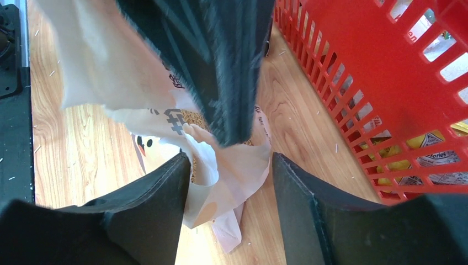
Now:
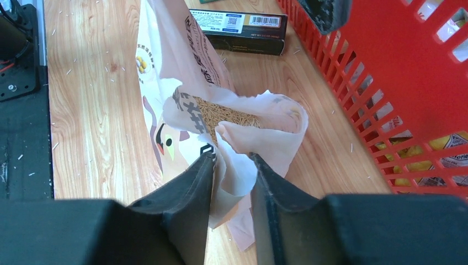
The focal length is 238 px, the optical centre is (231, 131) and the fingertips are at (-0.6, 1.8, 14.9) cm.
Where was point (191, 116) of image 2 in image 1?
[168, 118]
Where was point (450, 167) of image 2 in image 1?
[427, 166]
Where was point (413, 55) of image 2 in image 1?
[388, 55]
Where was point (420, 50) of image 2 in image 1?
[394, 49]
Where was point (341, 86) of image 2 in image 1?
[325, 87]
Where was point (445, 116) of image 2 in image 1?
[419, 116]
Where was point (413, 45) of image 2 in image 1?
[388, 45]
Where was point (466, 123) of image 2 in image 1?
[439, 122]
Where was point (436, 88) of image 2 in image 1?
[411, 88]
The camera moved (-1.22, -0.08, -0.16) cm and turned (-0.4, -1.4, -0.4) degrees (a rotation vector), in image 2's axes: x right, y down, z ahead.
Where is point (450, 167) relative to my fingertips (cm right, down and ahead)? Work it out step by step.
In image 1: (427, 166)
Lens distortion: small
With the camera's turn undone = (427, 166) rotated by (0.4, 1.4, 0.4) degrees = (436, 166)
Shift in x = 436 - 450 = -14 px
Pixels from centre = 436 - 231 = 205 px
Depth = (focal length * move right - pixels from centre * move ahead) / shift = (238 * (-1.22) - 205 * (-0.16)) / (-14) = (-290.36 - (-32.8)) / (-14) = -257.56 / (-14) = 18.4 cm
Right of the camera: about 17.2 cm
Down from the camera: about 2.8 cm
Offset = (right, down, depth) - fingertips = (17.2, 2.8, 18.4) - (-0.6, 1.8, 14.9) = (17.8, 1.0, 3.5) cm
Between the fingers? no
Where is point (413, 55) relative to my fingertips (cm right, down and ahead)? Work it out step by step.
In image 1: (388, 55)
Lens distortion: small
With the camera's turn undone = (388, 55) rotated by (0.4, 1.4, 0.4) degrees = (397, 53)
Shift in x = 397 - 413 = -16 px
Pixels from centre = 397 - 231 = 166 px
Depth = (focal length * move right - pixels from centre * move ahead) / shift = (238 * (-1.22) - 166 * (-0.16)) / (-16) = (-290.36 - (-26.56)) / (-16) = -263.8 / (-16) = 16.5 cm
Right of the camera: about 12.8 cm
Down from the camera: about -5.3 cm
Offset = (right, down, depth) - fingertips = (12.8, -5.3, 16.5) - (-0.6, 1.8, 14.9) = (13.4, -7.1, 1.6) cm
Between the fingers? no
